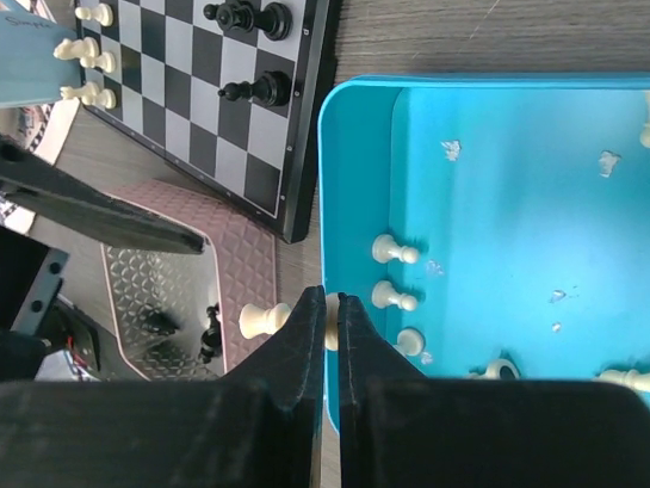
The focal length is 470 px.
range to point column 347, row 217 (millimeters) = 226
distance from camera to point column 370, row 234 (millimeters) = 245
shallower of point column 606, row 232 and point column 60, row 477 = point column 60, row 477
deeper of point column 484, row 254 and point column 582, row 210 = point column 484, row 254
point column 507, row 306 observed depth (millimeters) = 222
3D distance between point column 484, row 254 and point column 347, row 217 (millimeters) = 69
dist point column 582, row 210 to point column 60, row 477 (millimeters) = 203
